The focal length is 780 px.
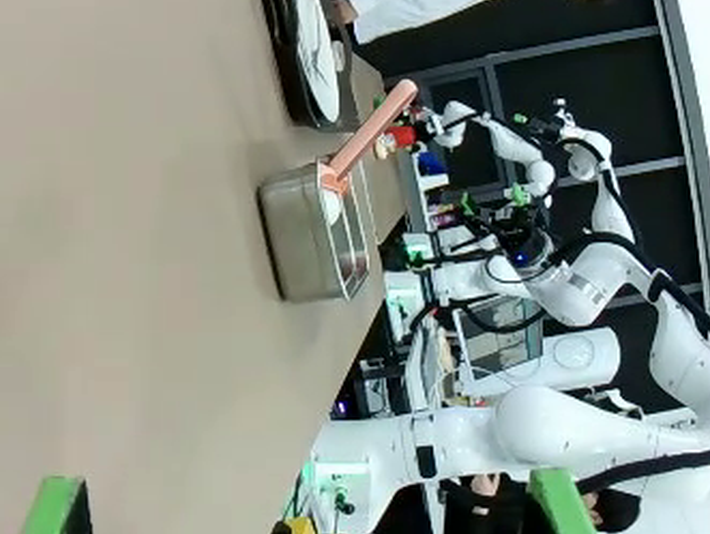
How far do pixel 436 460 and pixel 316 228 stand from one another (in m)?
0.617

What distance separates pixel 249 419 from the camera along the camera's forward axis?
0.524 m

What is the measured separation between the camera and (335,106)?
102.4 cm

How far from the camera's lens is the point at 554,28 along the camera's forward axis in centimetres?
481.8

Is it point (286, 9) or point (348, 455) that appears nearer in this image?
point (286, 9)

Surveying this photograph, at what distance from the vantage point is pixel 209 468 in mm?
437

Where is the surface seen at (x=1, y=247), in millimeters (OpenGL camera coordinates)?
(-137, 8, -282)

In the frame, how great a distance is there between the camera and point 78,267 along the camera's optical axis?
1.113 feet

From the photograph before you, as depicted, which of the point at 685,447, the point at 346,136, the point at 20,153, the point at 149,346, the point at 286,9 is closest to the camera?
the point at 20,153

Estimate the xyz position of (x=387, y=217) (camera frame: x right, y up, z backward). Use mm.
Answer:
(106, 161, -2536)

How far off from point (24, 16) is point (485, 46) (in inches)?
194.60

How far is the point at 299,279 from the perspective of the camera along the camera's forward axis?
641 mm

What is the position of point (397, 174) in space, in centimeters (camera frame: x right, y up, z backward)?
(17.0, 36.0, -303.1)

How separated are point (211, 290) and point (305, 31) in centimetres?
51.8

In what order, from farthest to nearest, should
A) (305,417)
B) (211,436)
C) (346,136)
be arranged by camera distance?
(346,136) > (305,417) > (211,436)

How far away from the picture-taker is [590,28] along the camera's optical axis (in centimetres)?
475.0

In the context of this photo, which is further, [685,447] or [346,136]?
[346,136]

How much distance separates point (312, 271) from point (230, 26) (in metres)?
0.234

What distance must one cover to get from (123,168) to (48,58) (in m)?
0.081

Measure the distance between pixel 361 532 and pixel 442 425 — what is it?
22.0 centimetres

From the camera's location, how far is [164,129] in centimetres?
47.4

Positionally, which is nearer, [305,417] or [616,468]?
[305,417]

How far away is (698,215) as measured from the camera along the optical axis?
15.432 feet
